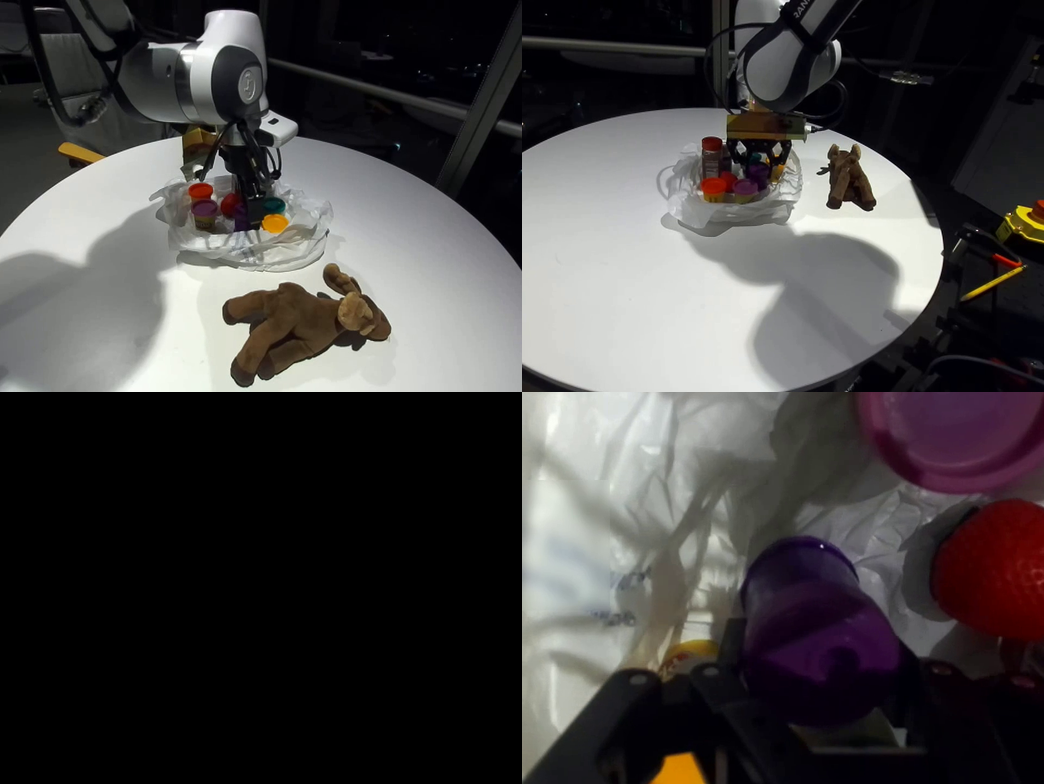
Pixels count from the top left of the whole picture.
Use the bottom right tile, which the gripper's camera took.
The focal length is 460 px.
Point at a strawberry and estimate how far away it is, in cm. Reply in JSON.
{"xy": [1016, 571], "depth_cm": 13.6}
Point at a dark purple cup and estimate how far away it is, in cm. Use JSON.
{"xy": [818, 625], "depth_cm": 12.8}
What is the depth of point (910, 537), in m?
0.17
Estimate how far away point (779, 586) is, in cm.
14.7
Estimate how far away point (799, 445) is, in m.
0.15
